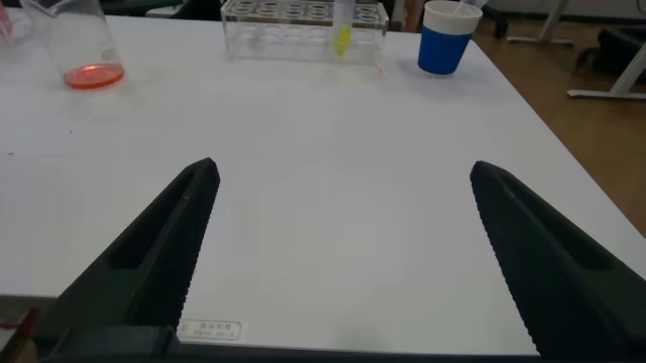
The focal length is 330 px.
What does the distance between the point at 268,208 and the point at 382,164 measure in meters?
0.128

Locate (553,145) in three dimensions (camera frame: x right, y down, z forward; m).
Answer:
(0.273, -0.046, 0.380)

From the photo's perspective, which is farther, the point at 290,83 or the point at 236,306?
the point at 290,83

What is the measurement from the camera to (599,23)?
3.150 metres

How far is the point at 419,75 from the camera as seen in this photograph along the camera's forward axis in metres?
0.500

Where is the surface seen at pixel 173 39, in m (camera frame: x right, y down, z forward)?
(-0.250, -0.247, 0.552)

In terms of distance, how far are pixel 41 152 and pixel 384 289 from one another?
35.9 centimetres

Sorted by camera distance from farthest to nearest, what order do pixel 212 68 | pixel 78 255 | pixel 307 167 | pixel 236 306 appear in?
pixel 212 68 → pixel 307 167 → pixel 78 255 → pixel 236 306

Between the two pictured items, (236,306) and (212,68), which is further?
(212,68)

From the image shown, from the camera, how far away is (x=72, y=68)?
0.400 metres

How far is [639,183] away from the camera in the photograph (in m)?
1.450

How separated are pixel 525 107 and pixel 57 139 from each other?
571mm

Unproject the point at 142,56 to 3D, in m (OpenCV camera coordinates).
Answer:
(-0.274, -0.198, 0.502)

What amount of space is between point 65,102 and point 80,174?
156 millimetres

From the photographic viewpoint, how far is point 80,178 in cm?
30.6

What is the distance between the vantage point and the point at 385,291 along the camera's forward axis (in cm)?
23.8

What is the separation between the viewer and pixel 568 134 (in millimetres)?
1704

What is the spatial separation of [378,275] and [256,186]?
0.139m

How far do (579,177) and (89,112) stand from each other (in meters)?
0.556

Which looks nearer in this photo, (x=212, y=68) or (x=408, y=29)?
(x=212, y=68)

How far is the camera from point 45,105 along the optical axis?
15.43 inches

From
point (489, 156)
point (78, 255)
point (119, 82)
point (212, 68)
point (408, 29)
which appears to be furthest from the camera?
point (408, 29)

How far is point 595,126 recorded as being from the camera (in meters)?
1.775
